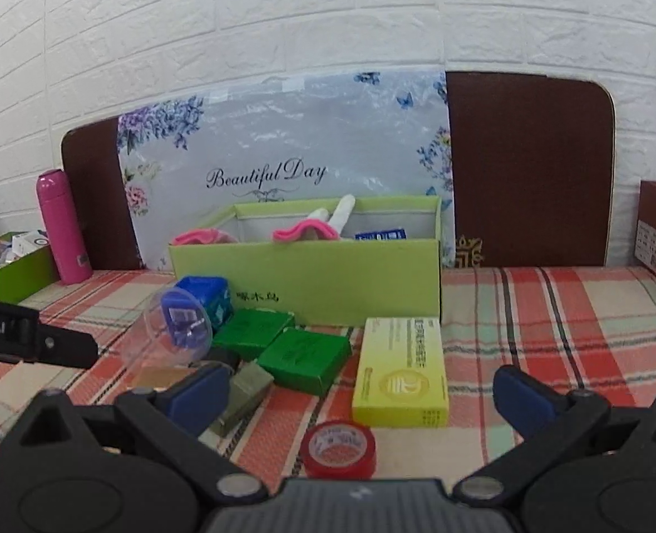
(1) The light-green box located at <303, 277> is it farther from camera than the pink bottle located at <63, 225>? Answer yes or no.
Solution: No
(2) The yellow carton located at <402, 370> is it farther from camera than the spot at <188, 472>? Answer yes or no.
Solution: Yes
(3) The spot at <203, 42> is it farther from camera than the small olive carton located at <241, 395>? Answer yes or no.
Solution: Yes
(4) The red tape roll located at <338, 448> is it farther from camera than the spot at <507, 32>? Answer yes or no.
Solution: No
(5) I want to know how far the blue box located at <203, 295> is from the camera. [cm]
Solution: Approx. 38.0 centimeters
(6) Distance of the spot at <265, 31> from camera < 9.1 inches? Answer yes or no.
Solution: No
